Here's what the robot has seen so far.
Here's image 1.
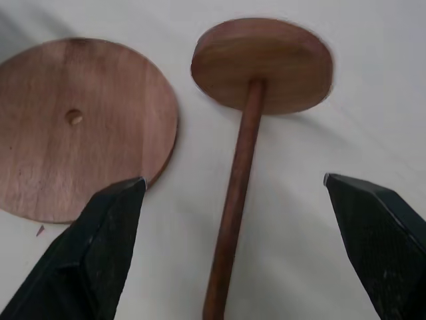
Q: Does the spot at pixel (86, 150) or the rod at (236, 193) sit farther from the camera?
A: That's the spot at pixel (86, 150).
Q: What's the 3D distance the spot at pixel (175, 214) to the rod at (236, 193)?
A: Around 5.7 cm, point to point.
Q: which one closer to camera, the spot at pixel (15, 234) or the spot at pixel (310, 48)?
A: The spot at pixel (310, 48) is closest.
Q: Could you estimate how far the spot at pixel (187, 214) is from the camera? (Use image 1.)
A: It's roughly 18.6 cm from the lens.
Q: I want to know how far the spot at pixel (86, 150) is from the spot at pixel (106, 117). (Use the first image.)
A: I'd say 3.0 cm.
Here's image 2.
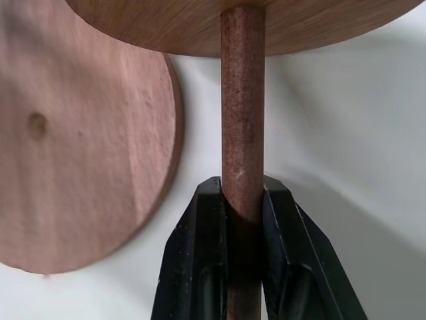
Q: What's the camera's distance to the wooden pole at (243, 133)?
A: Depth: 7.5 cm.
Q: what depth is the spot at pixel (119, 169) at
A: 13.0 cm, roughly.
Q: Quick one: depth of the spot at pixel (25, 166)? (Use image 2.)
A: The camera is 14.1 cm from the spot at pixel (25, 166).
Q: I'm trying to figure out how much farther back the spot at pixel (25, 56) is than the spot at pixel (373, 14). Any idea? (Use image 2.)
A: Roughly 6.0 cm.
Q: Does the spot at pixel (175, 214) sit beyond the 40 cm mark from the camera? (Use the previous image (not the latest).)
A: No
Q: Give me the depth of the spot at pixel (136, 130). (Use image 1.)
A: Its depth is about 19.8 cm.
